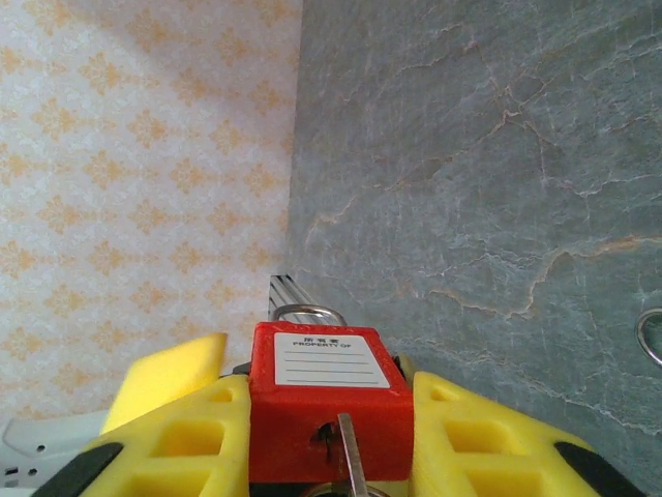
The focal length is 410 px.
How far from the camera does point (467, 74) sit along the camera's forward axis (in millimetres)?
287

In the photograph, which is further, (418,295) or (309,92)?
(309,92)

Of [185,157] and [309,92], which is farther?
[185,157]

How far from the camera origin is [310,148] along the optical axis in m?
0.578

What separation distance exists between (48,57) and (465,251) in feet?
2.047

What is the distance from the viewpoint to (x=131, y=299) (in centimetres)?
68.3

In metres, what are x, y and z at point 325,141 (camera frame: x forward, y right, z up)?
(0.529, -0.013, 0.136)

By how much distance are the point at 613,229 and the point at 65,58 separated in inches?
27.10

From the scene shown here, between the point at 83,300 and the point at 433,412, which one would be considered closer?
the point at 433,412

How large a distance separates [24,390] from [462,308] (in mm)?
714

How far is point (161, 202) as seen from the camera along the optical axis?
0.667 metres

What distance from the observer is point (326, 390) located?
8.5 centimetres

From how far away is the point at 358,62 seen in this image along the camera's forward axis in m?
0.439

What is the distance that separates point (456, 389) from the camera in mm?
81

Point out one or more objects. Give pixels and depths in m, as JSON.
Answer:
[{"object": "red padlock", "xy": [331, 362], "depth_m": 0.095}]

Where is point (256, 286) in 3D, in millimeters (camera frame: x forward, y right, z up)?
(770, -150, -78)

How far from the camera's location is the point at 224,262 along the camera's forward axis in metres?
0.734

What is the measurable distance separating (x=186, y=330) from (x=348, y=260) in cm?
41.5
